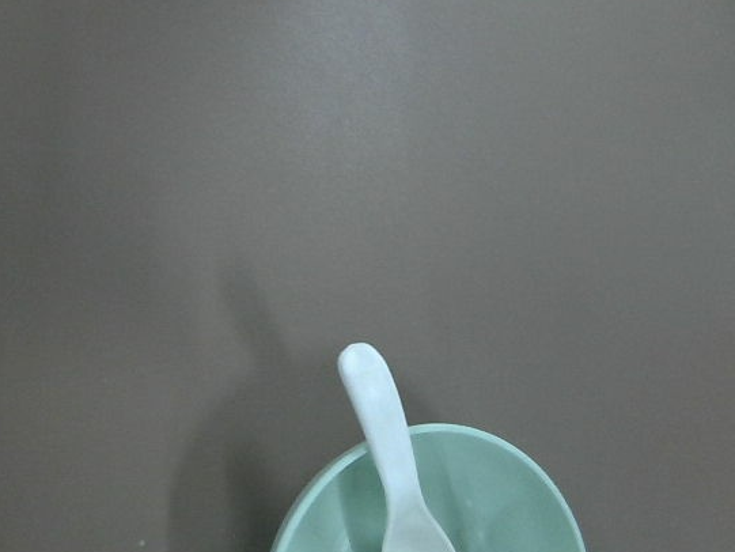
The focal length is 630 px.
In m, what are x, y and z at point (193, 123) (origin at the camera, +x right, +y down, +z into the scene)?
(-0.078, -0.069, 0.281)

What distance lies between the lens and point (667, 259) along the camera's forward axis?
36.8 centimetres

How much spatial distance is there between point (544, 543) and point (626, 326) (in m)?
0.140

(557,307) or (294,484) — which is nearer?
(294,484)

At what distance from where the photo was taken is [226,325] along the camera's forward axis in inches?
10.67

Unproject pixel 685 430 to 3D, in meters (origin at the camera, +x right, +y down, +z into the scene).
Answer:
(0.173, 0.084, 0.351)

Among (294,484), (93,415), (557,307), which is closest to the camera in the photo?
(93,415)

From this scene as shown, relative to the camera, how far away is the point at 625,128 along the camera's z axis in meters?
0.373

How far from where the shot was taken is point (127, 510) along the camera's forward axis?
0.807ft

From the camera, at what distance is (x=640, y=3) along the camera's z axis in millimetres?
395

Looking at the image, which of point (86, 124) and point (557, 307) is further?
point (557, 307)

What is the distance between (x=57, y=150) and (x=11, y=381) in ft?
0.313

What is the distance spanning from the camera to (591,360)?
33.6cm

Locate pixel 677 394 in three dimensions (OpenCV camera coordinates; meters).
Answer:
(0.170, 0.065, 0.353)

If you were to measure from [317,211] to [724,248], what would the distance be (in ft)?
0.834

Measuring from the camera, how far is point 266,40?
0.300 metres

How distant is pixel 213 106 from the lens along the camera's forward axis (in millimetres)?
285

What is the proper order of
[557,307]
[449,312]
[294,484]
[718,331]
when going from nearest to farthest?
[294,484] < [449,312] < [557,307] < [718,331]

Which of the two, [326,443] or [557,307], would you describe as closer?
[326,443]

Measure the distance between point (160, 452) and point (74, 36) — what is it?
0.594 feet

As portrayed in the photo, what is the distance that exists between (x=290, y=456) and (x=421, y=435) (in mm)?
64

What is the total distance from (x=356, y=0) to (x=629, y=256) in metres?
0.202

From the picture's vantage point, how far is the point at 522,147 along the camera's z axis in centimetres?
34.3
